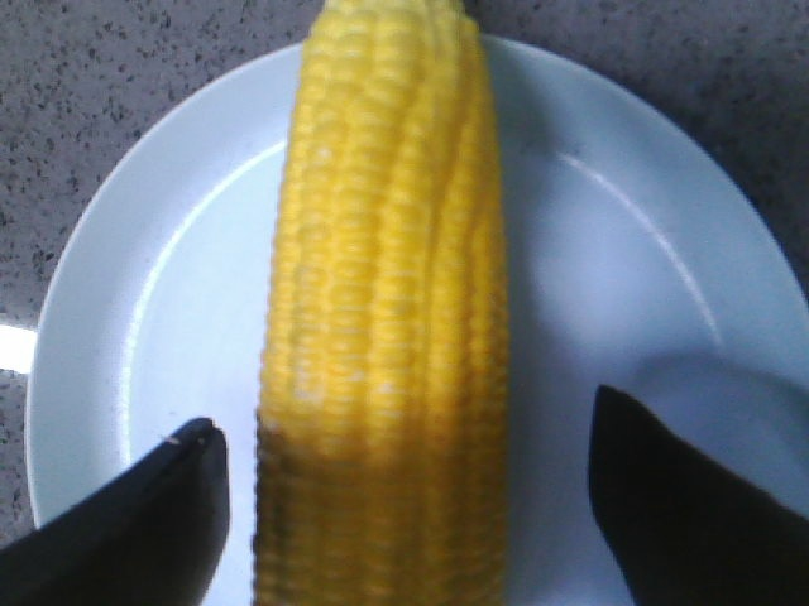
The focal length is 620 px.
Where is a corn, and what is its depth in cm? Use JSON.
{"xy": [383, 407], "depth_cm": 10.3}
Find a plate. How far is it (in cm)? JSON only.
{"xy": [645, 261], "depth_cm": 13.2}
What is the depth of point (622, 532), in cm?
10.5
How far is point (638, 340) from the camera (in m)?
0.135
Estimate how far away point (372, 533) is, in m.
0.102
